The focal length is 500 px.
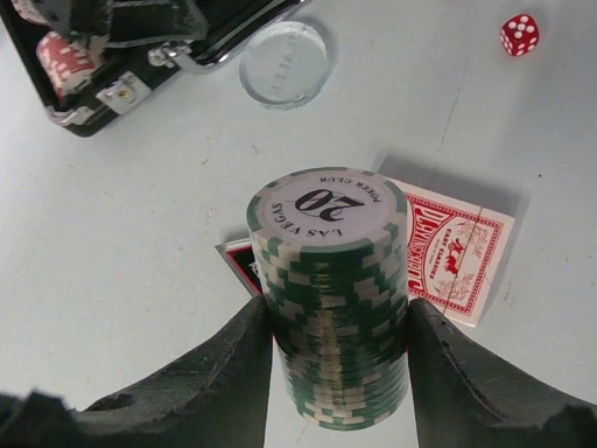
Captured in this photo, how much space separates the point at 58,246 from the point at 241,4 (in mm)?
216

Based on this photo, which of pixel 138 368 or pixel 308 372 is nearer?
pixel 308 372

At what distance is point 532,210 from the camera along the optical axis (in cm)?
28.6

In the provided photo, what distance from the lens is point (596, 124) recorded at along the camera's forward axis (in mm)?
285

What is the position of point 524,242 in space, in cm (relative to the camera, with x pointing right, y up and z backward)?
(13.2, -1.0, -28.3)

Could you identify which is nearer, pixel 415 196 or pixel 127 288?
pixel 415 196

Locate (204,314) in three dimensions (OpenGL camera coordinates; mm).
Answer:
(-61, -59, -333)

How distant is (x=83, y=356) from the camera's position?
353 millimetres

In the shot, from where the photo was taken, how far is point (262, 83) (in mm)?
357

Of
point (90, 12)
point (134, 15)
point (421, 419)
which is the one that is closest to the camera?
point (421, 419)

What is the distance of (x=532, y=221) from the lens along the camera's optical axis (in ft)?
0.933

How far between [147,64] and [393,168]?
7.04 inches

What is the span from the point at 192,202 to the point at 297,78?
4.39 inches

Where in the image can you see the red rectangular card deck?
(456, 252)

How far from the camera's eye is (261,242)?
11.7cm

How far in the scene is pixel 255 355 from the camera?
11.3 cm

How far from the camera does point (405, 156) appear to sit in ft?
1.039

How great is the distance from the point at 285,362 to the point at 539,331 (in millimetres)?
191
